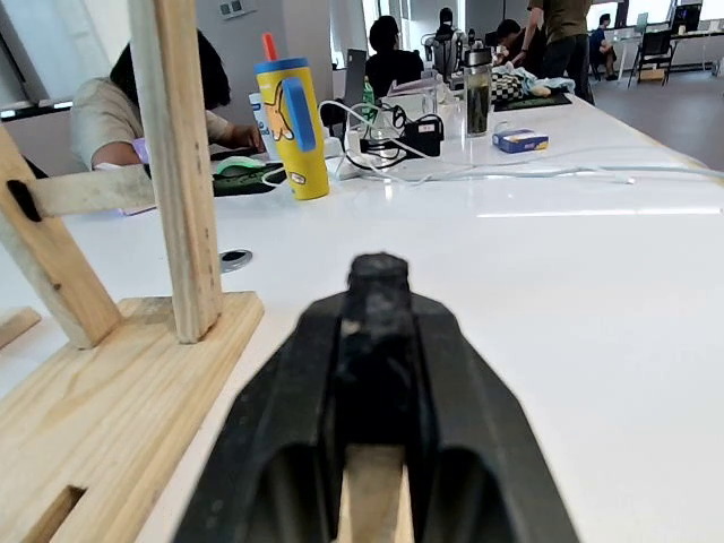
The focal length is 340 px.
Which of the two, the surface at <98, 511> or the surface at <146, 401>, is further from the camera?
the surface at <146, 401>
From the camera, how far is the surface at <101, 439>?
around 176 mm
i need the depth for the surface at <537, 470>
around 56 mm
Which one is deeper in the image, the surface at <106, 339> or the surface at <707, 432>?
the surface at <106, 339>
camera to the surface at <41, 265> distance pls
around 215 mm
